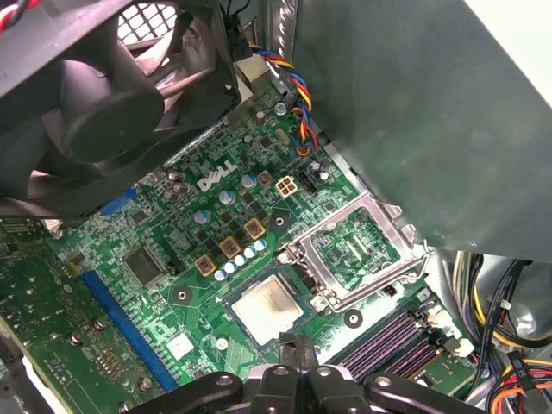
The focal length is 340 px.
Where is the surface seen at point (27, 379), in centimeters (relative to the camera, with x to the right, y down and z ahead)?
(-10.1, 6.9, 13.7)

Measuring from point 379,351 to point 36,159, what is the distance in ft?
0.65

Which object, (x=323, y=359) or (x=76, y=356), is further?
(x=323, y=359)

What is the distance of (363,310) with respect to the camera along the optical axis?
0.21 metres

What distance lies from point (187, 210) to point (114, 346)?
8.5cm

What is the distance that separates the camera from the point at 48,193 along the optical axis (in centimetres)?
13.1

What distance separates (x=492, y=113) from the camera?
0.285 feet

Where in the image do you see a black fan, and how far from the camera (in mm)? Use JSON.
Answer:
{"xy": [95, 103], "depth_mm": 99}

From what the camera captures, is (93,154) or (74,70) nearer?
(74,70)

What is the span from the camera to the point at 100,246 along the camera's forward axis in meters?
0.21

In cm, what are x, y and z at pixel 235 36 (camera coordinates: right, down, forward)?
(-1.4, -6.0, 11.6)

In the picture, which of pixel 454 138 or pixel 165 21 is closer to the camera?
pixel 454 138

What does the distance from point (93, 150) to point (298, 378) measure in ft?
0.33

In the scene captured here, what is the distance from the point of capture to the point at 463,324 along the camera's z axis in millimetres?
212

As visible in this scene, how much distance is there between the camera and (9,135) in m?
0.10

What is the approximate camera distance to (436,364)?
19.3 centimetres

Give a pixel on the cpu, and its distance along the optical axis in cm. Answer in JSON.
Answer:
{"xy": [267, 309], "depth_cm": 20.3}

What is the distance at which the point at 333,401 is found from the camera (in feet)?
0.29

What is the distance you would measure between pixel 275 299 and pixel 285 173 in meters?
0.08
